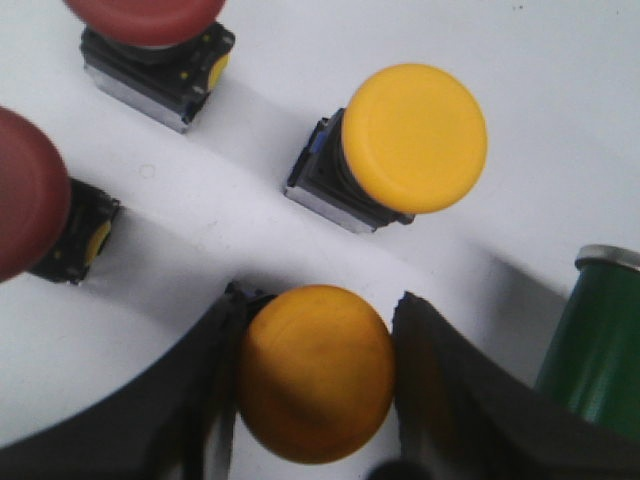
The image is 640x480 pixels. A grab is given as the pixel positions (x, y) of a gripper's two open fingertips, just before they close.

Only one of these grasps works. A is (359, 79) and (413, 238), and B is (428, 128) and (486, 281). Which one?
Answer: A

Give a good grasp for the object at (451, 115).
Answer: [[325, 75], [427, 247]]

